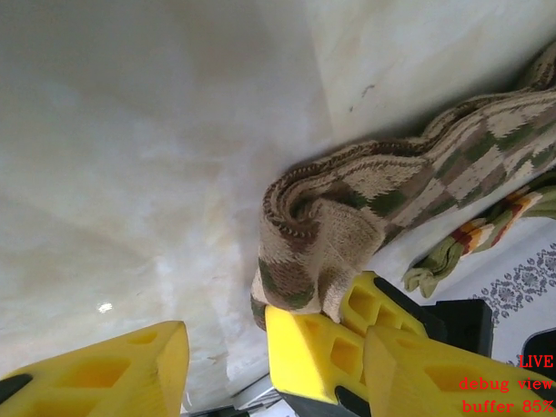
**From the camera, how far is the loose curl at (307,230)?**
0.089 meters.

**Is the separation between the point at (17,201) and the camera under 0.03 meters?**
Nope.

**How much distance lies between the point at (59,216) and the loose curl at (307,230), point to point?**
0.054 meters.

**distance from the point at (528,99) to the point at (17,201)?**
0.141 meters.

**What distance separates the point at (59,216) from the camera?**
0.068 meters.

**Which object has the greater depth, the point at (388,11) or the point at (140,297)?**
The point at (140,297).

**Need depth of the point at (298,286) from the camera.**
0.102 meters.

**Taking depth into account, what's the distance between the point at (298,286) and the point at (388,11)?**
0.071 meters.

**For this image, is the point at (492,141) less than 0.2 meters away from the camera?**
Yep.

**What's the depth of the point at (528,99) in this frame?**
0.115 meters.

